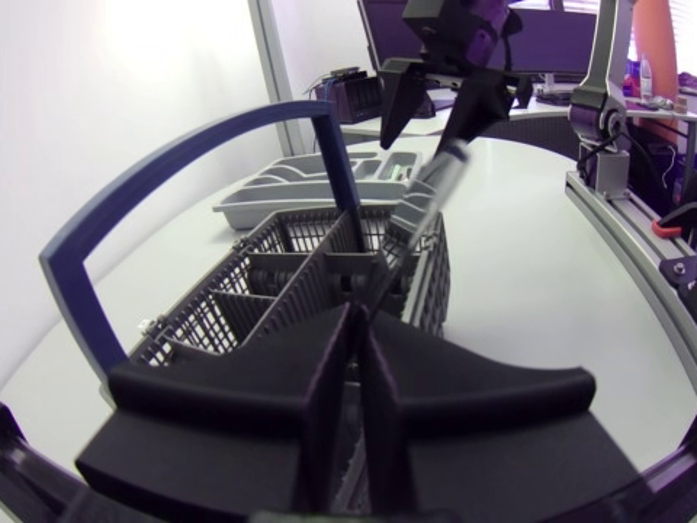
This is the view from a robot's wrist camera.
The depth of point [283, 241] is 32.2 cm.
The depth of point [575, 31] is 115.7 cm.
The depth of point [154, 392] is 3.7 cm.
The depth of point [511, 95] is 22.5 cm.
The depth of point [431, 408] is 3.8 cm.
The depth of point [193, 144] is 11.7 cm.
